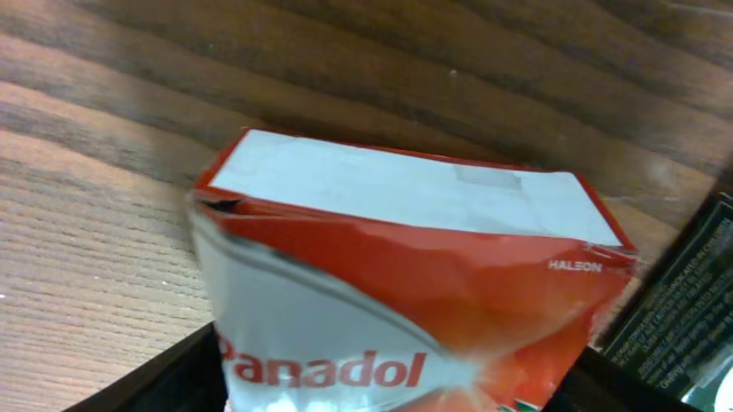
In camera coordinates, the spot at column 102, row 82 has a depth of 74 millimeters.
The distance of the spot at column 121, row 85 from the spot at column 23, row 173 is about 34 millimeters.
Along the camera's viewing axis, the spot at column 172, row 185 is 86 millimeters out.
Seen from the camera, the spot at column 121, row 85 lies at a depth of 74 millimeters.
